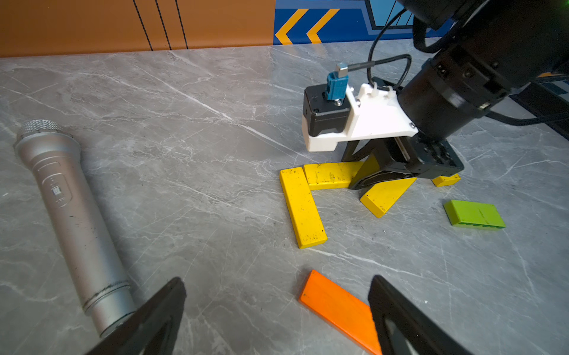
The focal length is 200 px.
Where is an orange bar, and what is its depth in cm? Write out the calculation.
Position in the image: (335, 307)
Opposite edges: (336, 327), (357, 298)
Apparent span = sqrt((357 - 336)**2 + (327 - 298)**2) = 36 px
Actual span ~ 3.0 cm
Distance from the camera = focal length * actual span / apparent span = 200 * 3.0 / 36 = 16.7 cm
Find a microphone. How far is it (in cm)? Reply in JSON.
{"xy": [70, 215], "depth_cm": 17.9}
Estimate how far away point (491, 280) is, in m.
0.22
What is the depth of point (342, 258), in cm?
21.4
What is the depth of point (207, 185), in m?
0.25
